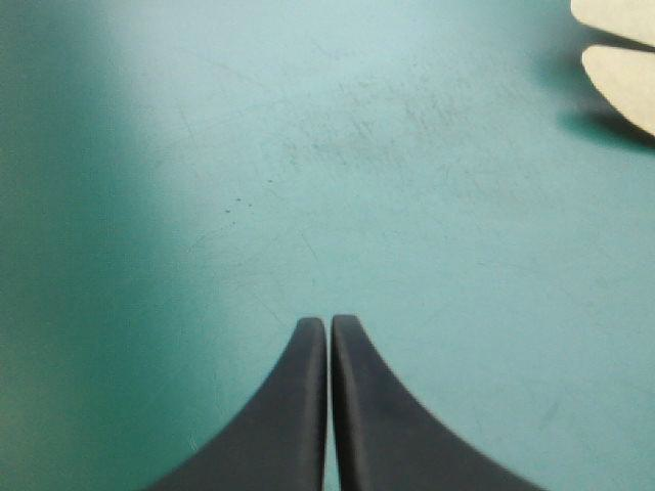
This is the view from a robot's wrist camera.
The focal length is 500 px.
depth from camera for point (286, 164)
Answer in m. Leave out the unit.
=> 0.399
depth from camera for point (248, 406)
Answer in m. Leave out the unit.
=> 0.080
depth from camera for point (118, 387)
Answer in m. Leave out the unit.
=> 0.280
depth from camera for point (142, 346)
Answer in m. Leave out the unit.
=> 0.296
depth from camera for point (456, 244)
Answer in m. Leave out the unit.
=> 0.343
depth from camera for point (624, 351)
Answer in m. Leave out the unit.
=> 0.292
